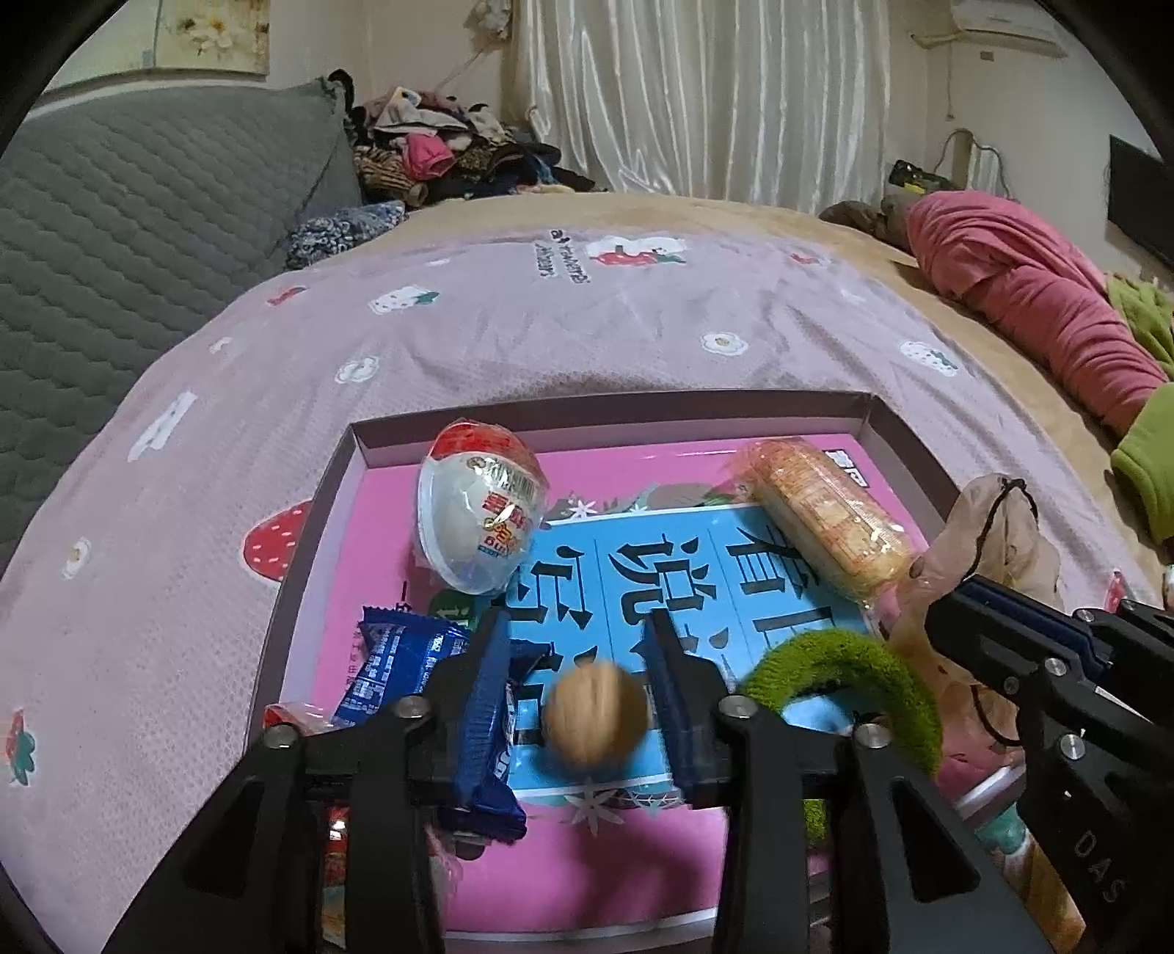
Operator: Say someone nudges the blue snack wrapper near x=410, y=660 straight toward the middle of the picture. Would it slide left or right?
Robot: right
Operator: If the cracker pack near x=830, y=514 tows the toy egg near x=480, y=514 behind it, which way is the pair heading in the image, right or left?
Robot: right
Operator: Suppose I mirror this picture across its vertical axis. Would the cracker pack near x=830, y=514 then appear on the left or right?
Robot: left
